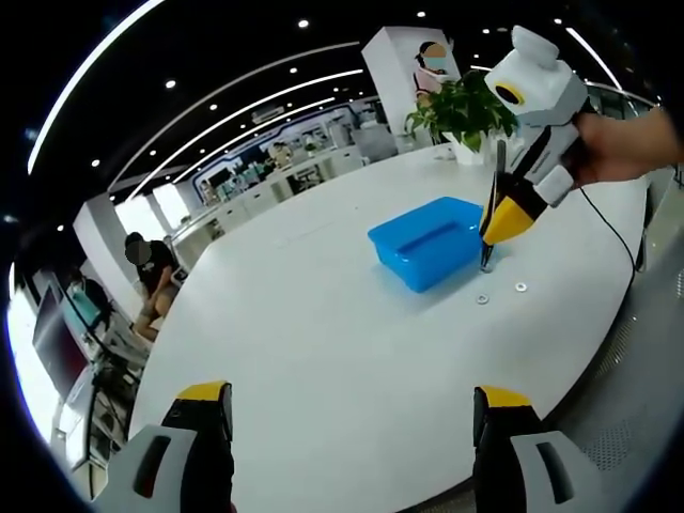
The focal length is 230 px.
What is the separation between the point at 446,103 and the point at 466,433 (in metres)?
0.773

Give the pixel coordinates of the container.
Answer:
[428,241]

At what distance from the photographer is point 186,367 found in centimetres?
31.4

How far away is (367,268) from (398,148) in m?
2.545

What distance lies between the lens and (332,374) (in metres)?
0.232

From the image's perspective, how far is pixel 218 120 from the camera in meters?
3.099

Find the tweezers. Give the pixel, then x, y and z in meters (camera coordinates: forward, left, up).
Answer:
(487, 255), at (0.193, -0.130, 0.022)

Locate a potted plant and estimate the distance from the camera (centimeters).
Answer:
(465, 107), 43.6 centimeters

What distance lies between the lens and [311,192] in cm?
95.2

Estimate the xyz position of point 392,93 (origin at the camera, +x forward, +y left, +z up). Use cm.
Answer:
(228.5, -52.0, 252.0)

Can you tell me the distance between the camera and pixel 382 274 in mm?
339

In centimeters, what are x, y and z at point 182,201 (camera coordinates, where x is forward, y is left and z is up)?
(439.5, 452.9, 201.3)

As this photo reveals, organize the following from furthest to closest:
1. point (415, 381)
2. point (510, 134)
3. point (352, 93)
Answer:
point (352, 93) > point (510, 134) > point (415, 381)

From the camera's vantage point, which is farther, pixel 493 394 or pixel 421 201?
pixel 421 201

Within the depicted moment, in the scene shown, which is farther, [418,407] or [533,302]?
[533,302]

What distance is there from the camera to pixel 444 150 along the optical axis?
0.773 meters

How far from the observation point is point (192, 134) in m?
2.972

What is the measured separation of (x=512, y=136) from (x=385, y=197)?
519mm

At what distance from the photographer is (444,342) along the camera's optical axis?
0.217 metres

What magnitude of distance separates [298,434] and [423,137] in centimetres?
277.9
